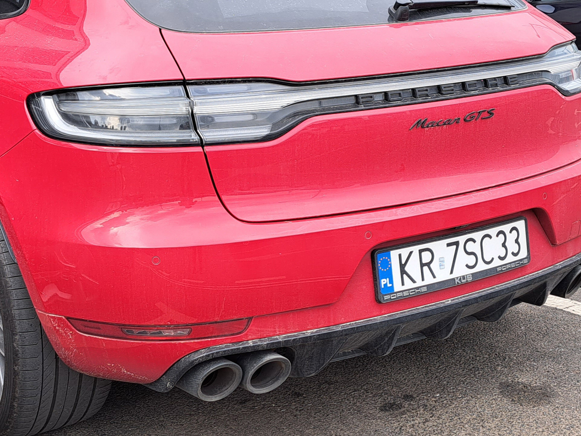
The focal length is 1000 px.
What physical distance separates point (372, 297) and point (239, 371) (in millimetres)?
358

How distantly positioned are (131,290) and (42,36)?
0.68 metres

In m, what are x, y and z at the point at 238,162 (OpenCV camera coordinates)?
(-0.12, -0.12, 2.22)

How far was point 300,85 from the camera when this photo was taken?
7.45 ft

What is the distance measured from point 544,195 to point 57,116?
128 centimetres

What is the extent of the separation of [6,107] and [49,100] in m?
0.18

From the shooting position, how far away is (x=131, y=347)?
2.30 m

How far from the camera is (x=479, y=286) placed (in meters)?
2.56

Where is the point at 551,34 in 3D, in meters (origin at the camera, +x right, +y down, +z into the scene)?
(0.75, -0.53, 2.87)

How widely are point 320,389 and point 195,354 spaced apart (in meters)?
0.91

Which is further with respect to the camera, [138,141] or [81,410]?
[81,410]

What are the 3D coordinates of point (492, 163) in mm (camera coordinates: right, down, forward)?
(525, -141, 2595)

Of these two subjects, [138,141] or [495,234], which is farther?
[495,234]

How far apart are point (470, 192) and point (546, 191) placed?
0.89ft

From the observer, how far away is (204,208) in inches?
86.9

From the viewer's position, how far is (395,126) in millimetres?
2379

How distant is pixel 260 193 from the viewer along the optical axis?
2.25 m

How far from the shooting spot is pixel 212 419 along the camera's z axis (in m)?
2.94

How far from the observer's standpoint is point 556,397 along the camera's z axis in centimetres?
305

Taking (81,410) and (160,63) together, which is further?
(81,410)

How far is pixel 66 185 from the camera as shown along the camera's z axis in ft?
7.40
